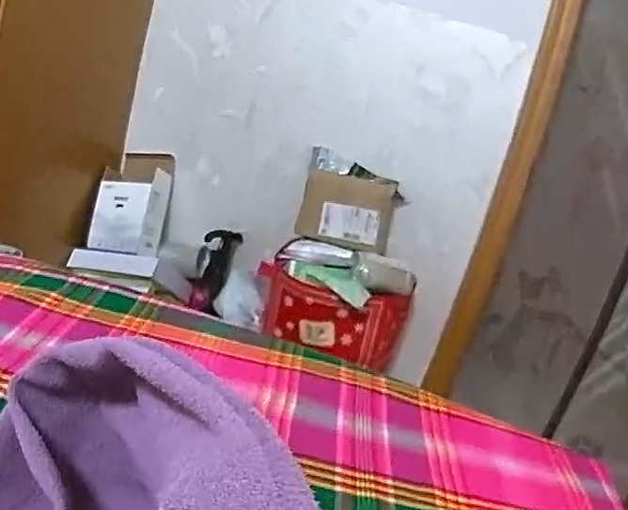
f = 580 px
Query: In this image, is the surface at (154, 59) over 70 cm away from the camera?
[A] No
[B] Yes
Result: B
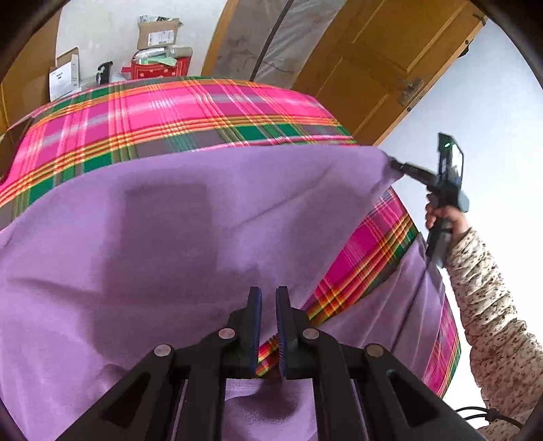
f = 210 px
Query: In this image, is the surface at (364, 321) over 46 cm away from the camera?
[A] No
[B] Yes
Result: A
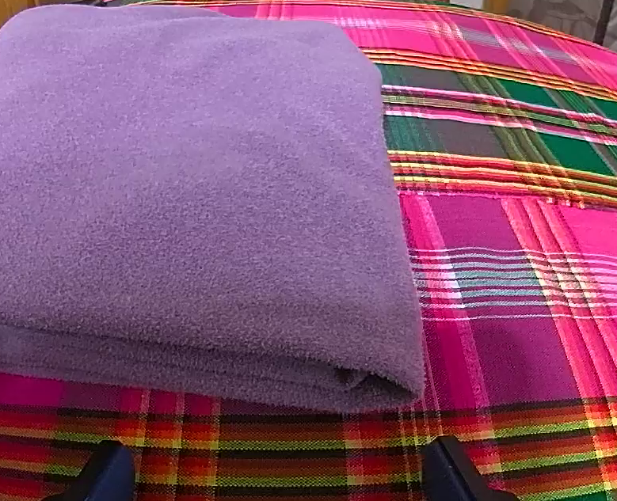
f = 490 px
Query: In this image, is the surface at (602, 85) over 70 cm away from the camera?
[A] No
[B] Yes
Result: A
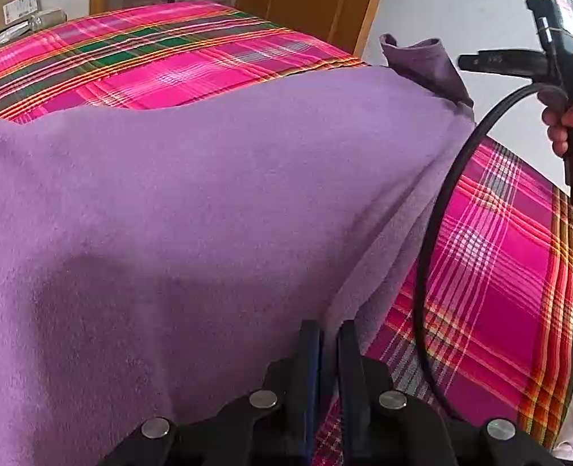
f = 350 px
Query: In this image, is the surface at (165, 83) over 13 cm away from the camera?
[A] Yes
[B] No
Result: A
